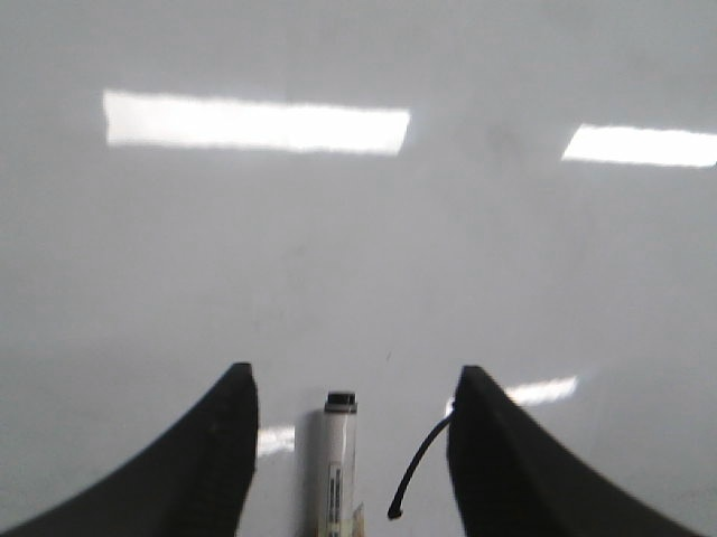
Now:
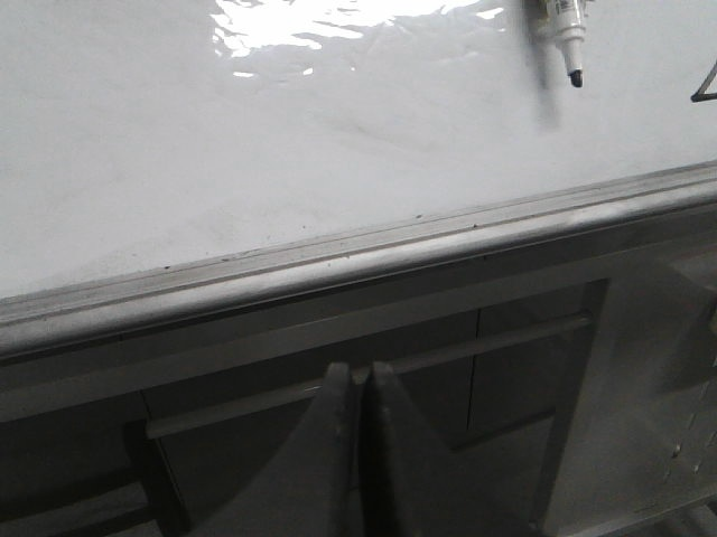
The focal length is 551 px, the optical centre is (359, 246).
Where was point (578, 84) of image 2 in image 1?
out of view
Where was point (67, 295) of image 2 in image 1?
out of view
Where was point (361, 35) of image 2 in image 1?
out of view
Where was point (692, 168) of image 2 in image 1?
out of view
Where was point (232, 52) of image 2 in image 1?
out of view
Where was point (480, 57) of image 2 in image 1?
out of view
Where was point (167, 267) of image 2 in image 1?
out of view
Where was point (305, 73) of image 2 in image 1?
out of view
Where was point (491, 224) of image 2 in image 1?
out of view
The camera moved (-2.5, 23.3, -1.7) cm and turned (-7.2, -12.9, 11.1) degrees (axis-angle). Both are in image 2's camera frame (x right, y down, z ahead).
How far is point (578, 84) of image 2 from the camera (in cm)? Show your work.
Same point in image 1: out of view, so can't triangulate
Depth ≈ 26.1 cm
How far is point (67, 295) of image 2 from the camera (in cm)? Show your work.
Same point in image 1: out of view, so can't triangulate
Depth ≈ 21.7 cm
